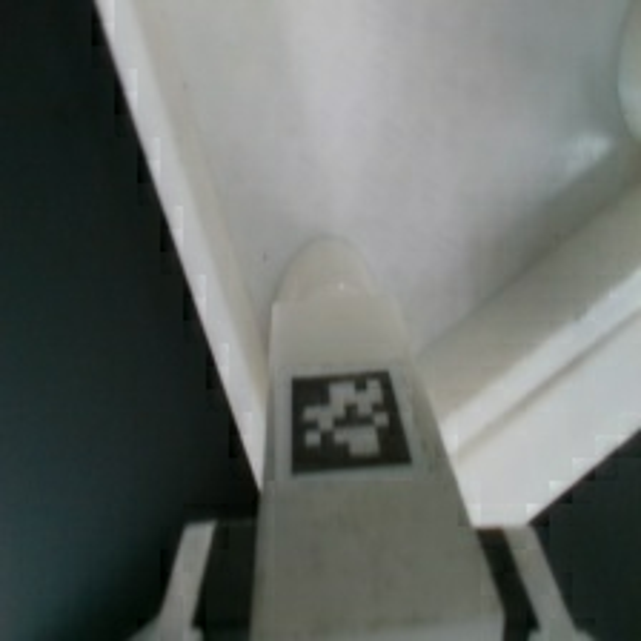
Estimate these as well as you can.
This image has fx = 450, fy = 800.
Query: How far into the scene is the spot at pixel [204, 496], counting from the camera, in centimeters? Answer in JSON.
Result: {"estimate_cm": 15.2}
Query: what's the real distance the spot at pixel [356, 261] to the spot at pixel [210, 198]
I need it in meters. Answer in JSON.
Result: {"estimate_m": 0.043}
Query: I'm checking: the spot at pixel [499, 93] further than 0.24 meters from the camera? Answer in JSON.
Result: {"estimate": false}
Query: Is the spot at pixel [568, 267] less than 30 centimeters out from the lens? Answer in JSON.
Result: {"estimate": true}
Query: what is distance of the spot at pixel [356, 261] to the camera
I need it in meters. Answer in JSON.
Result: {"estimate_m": 0.136}
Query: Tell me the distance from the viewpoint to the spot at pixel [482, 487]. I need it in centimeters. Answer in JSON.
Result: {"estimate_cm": 12.7}
